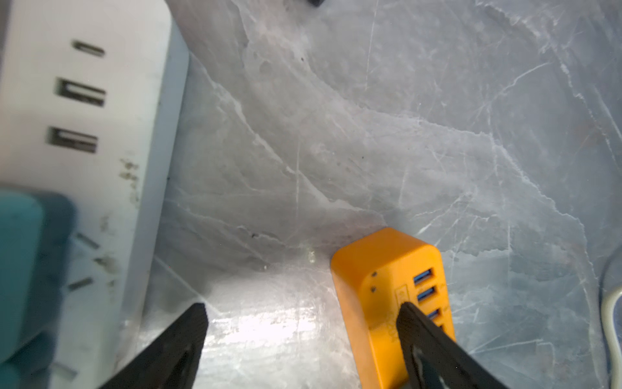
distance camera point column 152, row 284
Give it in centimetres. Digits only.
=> 10.0
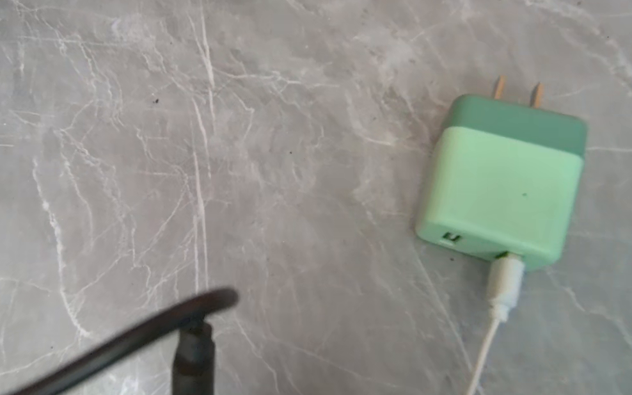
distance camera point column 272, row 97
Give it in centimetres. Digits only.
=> 19.1
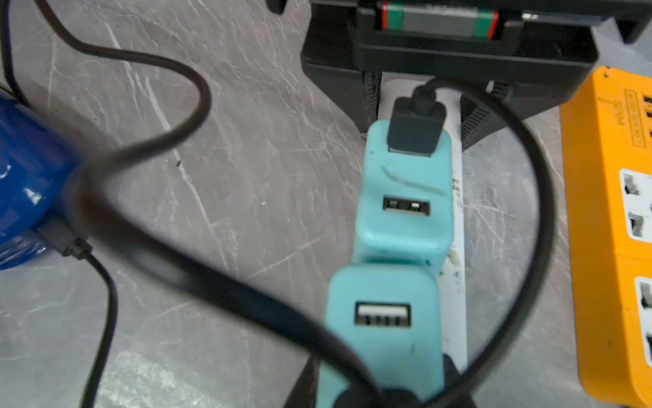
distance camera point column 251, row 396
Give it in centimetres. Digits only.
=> 16.0
